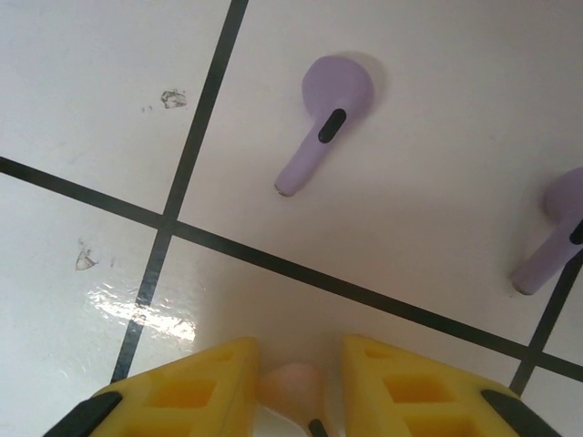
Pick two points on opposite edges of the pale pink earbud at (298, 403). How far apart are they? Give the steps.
Actual size ≈ 1.5 cm
Endpoints: (269, 410), (325, 397)
Size in the image = √((325 - 269)² + (410 - 397)²) = 57 px
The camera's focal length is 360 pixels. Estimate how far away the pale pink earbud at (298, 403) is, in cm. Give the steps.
Depth = focal length × actual size / size in the image = 360 × 1.5 / 57 = 9.5 cm
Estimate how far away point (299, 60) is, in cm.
8.6
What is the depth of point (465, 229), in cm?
8.9
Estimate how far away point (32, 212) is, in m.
0.09
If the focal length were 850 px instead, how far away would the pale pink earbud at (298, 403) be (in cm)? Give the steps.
Depth = focal length × actual size / size in the image = 850 × 1.5 / 57 = 22.4 cm
